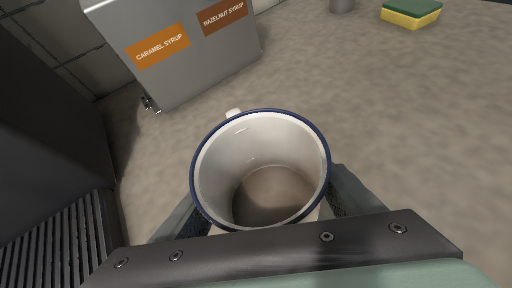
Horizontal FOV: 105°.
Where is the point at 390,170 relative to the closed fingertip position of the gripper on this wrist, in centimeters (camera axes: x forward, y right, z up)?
(7.3, 16.3, -0.8)

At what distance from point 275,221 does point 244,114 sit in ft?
0.32

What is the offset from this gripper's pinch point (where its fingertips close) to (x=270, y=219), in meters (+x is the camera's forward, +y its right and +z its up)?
(-0.008, 0.002, -0.041)

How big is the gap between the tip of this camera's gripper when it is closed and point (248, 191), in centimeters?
3.0

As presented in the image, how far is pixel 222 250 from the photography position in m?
0.07

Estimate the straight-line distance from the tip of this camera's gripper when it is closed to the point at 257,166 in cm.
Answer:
2.3

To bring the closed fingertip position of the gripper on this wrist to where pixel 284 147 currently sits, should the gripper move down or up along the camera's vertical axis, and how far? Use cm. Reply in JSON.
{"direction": "up", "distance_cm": 2.3}

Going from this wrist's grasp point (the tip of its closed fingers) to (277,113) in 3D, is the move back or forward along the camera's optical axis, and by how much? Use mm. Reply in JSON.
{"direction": "back", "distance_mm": 38}

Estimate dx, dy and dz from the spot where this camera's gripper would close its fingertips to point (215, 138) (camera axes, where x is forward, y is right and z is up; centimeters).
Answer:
(-3.8, -4.0, 3.0)

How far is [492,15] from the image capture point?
0.39 m

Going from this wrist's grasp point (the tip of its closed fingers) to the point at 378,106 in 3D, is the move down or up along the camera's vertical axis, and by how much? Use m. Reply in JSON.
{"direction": "up", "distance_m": 0.086}

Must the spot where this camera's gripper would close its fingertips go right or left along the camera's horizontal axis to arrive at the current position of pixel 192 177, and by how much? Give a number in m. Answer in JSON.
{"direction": "left", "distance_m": 0.050}

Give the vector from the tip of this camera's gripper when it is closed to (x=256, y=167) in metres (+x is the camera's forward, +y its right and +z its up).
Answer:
(0.022, -0.010, 0.001)

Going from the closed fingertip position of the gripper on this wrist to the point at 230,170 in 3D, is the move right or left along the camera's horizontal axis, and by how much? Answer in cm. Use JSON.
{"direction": "left", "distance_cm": 3.3}

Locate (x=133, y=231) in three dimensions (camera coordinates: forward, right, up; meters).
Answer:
(0.280, -0.172, -0.123)

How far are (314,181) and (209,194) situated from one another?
0.09 meters

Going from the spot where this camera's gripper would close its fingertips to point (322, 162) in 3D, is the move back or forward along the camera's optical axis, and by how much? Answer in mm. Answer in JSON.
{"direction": "back", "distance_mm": 66}

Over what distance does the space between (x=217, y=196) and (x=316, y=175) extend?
7.9 centimetres

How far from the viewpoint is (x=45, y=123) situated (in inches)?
10.33

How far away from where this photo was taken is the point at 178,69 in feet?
1.24
